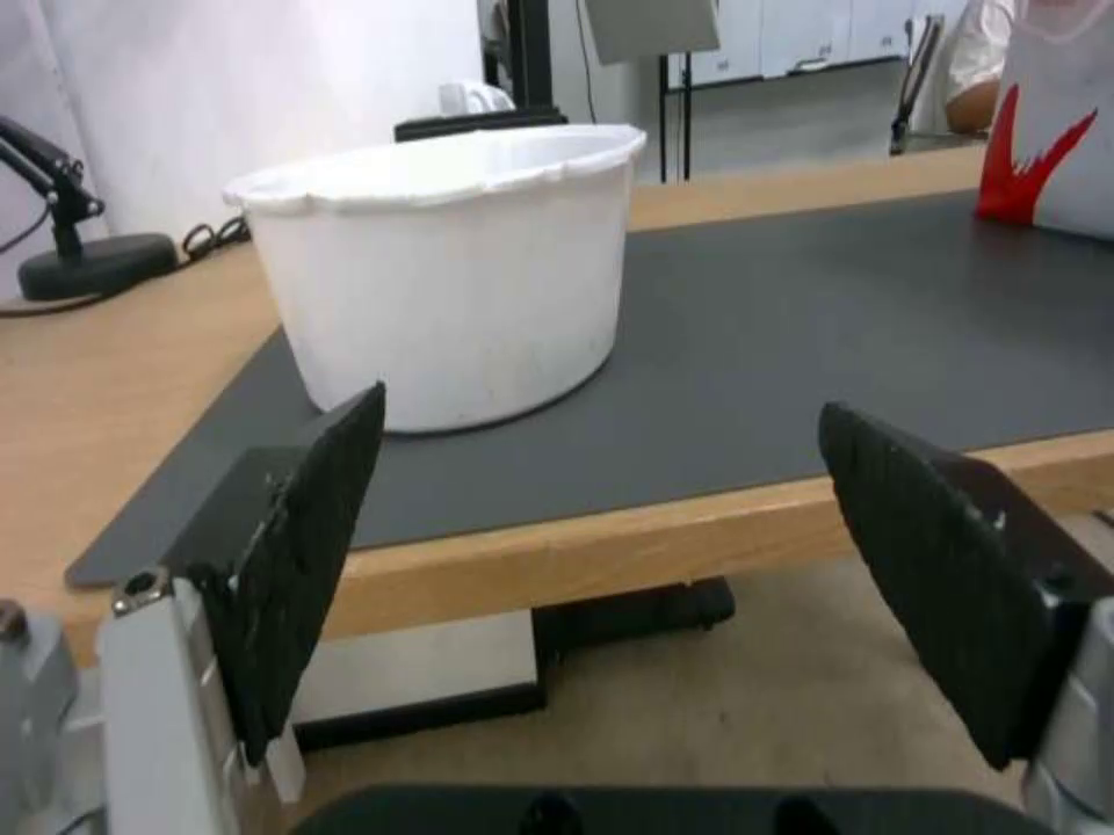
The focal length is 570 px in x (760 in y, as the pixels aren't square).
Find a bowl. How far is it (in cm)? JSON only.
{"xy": [448, 271], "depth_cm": 25.6}
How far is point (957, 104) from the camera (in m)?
1.82
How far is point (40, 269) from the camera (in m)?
0.61
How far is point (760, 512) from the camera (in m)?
0.24
